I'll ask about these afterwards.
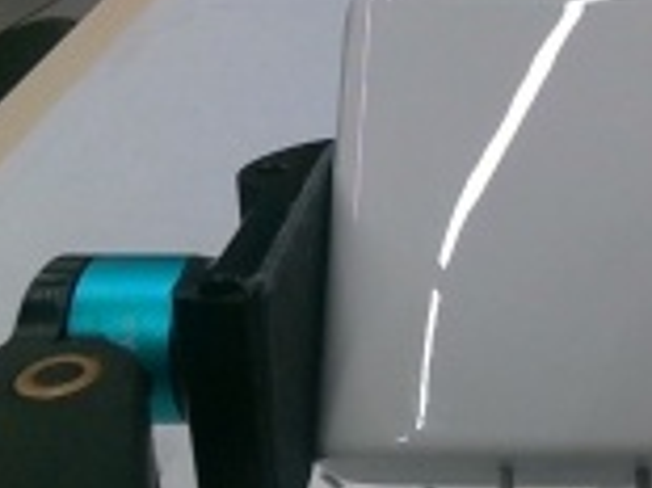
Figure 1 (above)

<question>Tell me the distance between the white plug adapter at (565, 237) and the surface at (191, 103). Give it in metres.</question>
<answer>Around 0.362 m.</answer>
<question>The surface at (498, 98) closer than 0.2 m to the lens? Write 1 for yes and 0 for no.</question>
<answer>1</answer>
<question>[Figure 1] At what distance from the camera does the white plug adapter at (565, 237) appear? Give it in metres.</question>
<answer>Around 0.088 m.</answer>
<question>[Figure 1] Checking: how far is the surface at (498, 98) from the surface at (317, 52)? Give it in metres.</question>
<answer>Around 0.332 m.</answer>
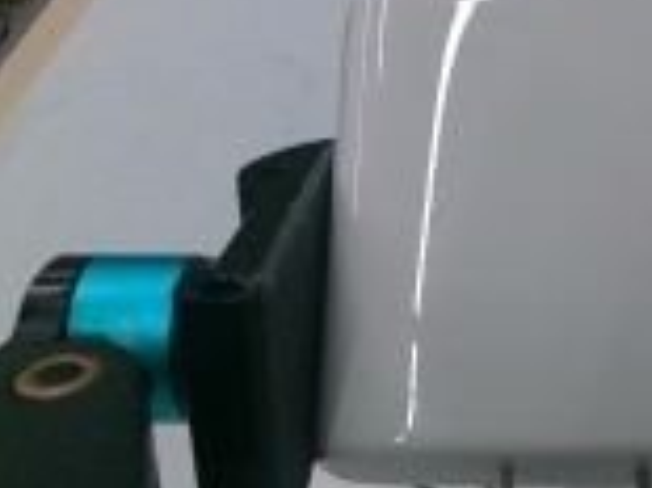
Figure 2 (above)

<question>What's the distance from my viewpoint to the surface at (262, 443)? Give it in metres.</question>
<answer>Around 0.078 m.</answer>
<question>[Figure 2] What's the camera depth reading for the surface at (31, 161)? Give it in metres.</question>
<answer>Around 0.458 m.</answer>
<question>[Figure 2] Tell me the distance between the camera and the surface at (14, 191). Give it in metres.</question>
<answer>Around 0.450 m.</answer>
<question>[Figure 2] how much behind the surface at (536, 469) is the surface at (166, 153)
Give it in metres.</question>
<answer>Around 0.317 m.</answer>
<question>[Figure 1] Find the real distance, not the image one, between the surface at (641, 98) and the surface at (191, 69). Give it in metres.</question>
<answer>Around 0.386 m.</answer>
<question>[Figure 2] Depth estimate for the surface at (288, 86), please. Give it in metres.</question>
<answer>Around 0.386 m.</answer>
